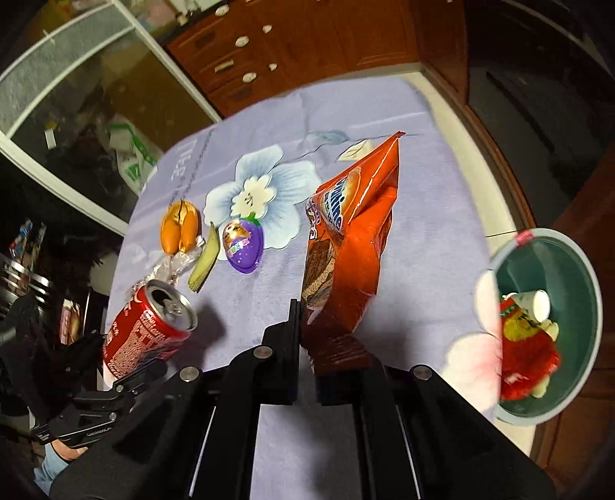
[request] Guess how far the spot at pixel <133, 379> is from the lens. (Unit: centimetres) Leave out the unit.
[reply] 12.9
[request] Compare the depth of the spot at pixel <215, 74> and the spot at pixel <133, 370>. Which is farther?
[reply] spot at pixel <215, 74>
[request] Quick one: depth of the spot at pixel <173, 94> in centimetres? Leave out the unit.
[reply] 100.4
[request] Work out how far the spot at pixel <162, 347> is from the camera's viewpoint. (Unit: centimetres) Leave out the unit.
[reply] 14.6
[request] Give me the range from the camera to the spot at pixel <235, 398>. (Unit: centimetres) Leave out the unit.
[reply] 5.6
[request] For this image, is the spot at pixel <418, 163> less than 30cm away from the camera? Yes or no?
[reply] yes
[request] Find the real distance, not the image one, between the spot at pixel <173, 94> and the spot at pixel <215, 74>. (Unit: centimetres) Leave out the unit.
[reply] 27.9
